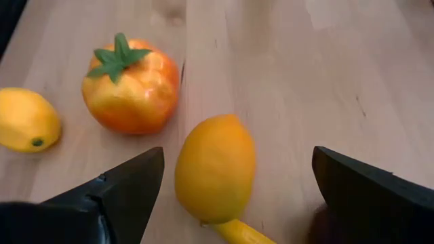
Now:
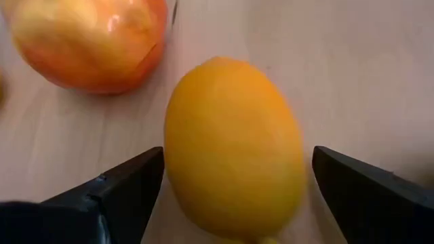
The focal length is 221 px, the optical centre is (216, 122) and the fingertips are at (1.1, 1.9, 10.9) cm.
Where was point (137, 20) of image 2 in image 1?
[163, 92]
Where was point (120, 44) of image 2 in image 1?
[152, 106]
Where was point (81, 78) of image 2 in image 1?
[126, 127]
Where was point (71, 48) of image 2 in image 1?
[125, 110]
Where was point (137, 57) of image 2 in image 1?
[161, 113]
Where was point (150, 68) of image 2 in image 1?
[168, 118]
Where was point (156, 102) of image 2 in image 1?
[171, 140]
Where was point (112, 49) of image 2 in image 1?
[147, 109]
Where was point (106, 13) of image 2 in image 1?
[146, 89]
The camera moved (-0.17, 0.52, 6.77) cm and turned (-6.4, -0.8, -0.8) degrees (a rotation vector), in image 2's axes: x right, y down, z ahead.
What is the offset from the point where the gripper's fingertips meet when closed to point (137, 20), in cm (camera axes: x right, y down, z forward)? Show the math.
In image 1: (163, 92)
Lens distortion: small
Corrected for the turn = (163, 92) rotated by (6.4, 0.8, 0.8) degrees = (166, 66)
Disparity in y = 66 - 20 = 46 px
Pixels from centre = 66 - 122 = -56 px
Depth = (focal length * move down - pixels from centre * move ahead) / disparity = (221 * 0.52 - (-56) * 6.77) / 46 = (114.92 - (-379.12)) / 46 = 494.04 / 46 = 10.7 cm
Right of the camera = (x - centre x) * depth / focal length = (137 - 216) * 10.7 / 221 = -3.8 cm
Down from the camera = (y - centre y) * depth / focal length = (20 - 122) * 10.7 / 221 = -4.9 cm
From the fingertips = (right, down, depth) - fingertips = (-3.8, -4.9, 10.7) - (1.1, 1.9, 10.9) = (-4.9, -6.8, -0.2) cm
Between the fingers? no
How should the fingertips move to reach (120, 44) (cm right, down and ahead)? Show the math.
In image 1: (152, 106)
Lens distortion: small
Corrected for the turn = (152, 106) rotated by (6.4, 0.8, 0.8) degrees = (155, 80)
Disparity in y = 80 - 44 = 36 px
Pixels from centre = 80 - 122 = -42 px
Depth = (focal length * move down - pixels from centre * move ahead) / disparity = (221 * 0.52 - (-42) * 6.77) / 36 = (114.92 - (-284.34)) / 36 = 399.26 / 36 = 11.1 cm
Right of the camera = (x - centre x) * depth / focal length = (120 - 216) * 11.1 / 221 = -4.8 cm
Down from the camera = (y - centre y) * depth / focal length = (44 - 122) * 11.1 / 221 = -3.9 cm
From the fingertips = (right, down, depth) - fingertips = (-4.8, -3.9, 11.1) - (1.1, 1.9, 10.9) = (-5.9, -5.8, 0.2) cm
Between the fingers? no
